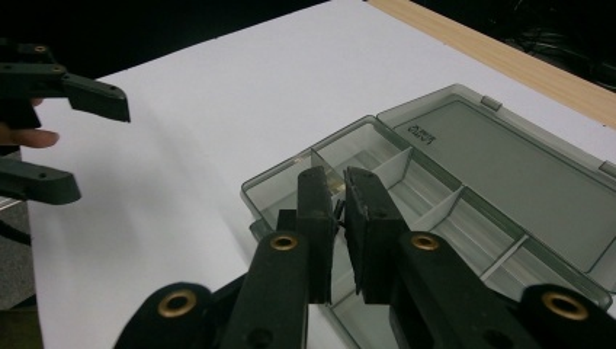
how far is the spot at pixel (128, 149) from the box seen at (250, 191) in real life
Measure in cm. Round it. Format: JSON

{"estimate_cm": 17}

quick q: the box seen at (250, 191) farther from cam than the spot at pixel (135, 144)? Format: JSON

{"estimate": false}

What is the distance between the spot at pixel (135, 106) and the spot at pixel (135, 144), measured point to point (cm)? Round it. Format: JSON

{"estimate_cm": 6}

